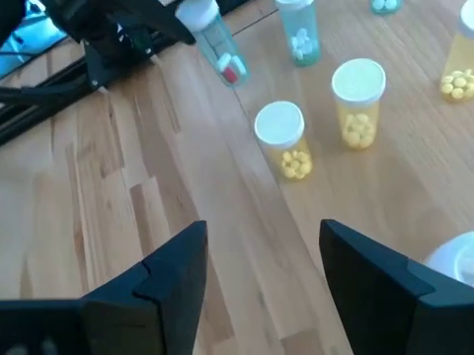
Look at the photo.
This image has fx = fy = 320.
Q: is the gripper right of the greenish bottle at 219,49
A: Yep
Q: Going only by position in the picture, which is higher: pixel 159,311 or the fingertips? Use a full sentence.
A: In the picture, the fingertips appear higher than pixel 159,311.
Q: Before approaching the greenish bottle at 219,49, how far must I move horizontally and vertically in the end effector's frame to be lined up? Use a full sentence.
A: The alignment correction needed for the greenish bottle at 219,49 in the tool frame is 2.5 centimetres to the left and 6.1 centimetres up.
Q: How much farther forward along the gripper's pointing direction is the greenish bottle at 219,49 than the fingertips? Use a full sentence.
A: The fingertips would come level with the greenish bottle at 219,49 after a forward move of 15.9 centimetres.
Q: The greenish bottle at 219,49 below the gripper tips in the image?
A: Nope.
